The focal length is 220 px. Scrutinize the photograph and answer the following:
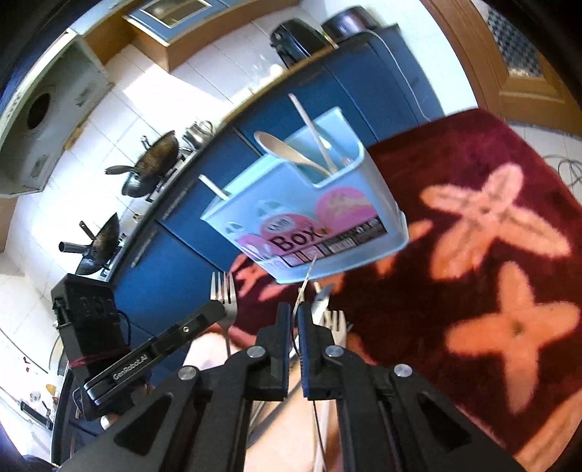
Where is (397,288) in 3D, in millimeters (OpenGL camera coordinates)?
(92, -32, -178)

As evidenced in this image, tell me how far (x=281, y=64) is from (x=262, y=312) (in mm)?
1119

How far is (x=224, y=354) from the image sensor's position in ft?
0.911

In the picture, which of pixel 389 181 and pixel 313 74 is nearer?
pixel 389 181

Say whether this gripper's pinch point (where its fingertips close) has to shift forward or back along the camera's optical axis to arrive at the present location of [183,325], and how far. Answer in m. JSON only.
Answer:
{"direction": "forward", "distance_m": 0.035}

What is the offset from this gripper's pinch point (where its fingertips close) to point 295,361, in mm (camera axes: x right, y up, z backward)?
(2, -71, -70)

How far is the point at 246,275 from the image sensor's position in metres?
0.394

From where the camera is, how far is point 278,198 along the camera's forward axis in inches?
7.59

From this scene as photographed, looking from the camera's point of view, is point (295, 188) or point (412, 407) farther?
point (295, 188)

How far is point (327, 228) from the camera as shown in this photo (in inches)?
8.18

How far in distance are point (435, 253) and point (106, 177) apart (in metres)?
1.342

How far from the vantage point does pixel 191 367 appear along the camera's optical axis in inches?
2.64

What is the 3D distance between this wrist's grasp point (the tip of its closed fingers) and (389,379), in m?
0.074

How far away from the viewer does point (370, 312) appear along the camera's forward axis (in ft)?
0.598

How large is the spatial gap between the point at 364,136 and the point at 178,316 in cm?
103.2

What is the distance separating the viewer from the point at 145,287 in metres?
0.633

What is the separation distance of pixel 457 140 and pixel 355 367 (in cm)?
34.1

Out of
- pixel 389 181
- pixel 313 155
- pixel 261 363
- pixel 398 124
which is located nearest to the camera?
pixel 261 363

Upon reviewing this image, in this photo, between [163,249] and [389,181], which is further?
[163,249]

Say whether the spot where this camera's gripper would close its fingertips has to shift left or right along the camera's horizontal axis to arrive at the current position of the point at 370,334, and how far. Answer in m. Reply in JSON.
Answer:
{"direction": "right", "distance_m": 0.064}

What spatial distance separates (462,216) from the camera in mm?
167

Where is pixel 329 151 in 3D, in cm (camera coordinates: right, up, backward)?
(3.8, 10.2, -20.6)

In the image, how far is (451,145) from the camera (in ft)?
0.757

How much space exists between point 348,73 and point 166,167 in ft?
2.786

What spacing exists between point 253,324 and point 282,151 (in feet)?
0.703

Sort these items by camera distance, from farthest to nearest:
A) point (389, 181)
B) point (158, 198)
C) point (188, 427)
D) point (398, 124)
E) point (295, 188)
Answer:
1. point (398, 124)
2. point (158, 198)
3. point (389, 181)
4. point (295, 188)
5. point (188, 427)

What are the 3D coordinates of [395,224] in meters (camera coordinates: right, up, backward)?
(0.099, 0.026, -0.196)
